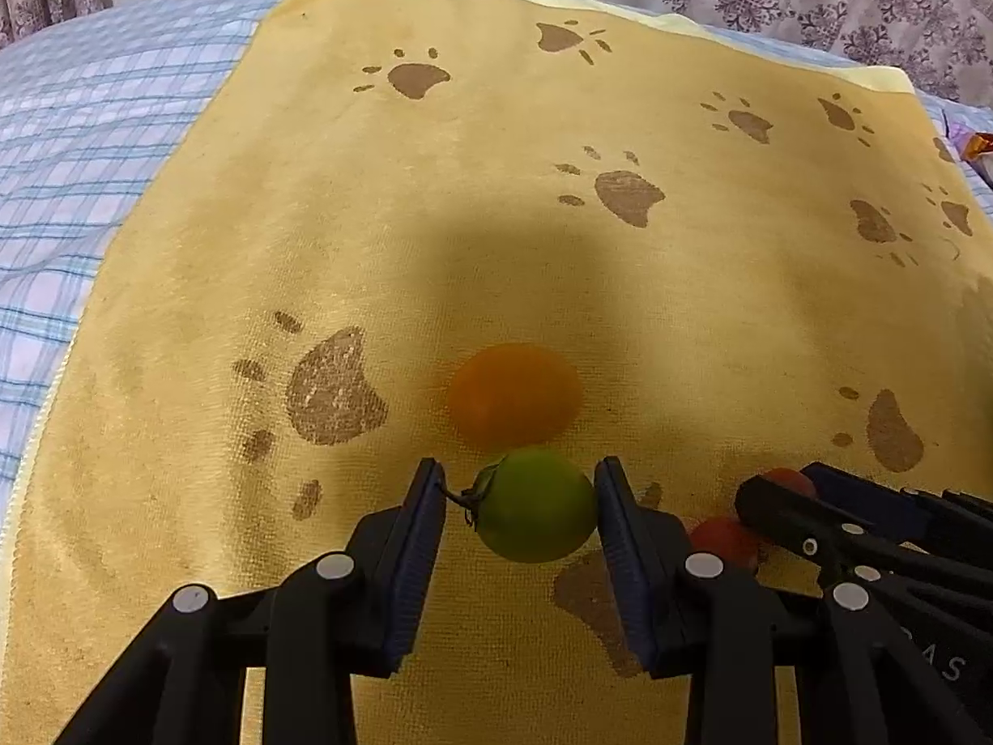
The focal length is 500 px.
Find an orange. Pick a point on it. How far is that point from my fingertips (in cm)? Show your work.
Where the fingertips would meet: pixel (518, 475), depth ~ 13.1 cm
Orange: pixel (513, 395), depth ~ 15.3 cm
Ahead = object depth - fingertip depth = 15.3 - 13.1 = 2.2 cm
Right of the fingertips ~ -0.2 cm
Down from the fingertips ~ -1.9 cm
Total distance = sqrt(ahead**2 + right**2 + down**2) = sqrt(2.2**2 + (-0.2)**2 + (-1.9)**2) = 2.9 cm
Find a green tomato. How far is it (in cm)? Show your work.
Location: (535, 517)
Opposite edges: (481, 540), (587, 473)
Size in pixels = sqrt((587 - 481)**2 + (540 - 473)**2) = 125 px
True size ~ 2.9 cm
Distance = focal length * true size / size in pixels = 500 * 2.9 / 125 = 11.6 cm
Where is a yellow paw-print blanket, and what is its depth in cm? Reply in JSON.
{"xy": [526, 215], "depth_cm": 22.5}
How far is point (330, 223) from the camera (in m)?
0.201
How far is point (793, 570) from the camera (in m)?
0.155
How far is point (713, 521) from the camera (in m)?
0.156
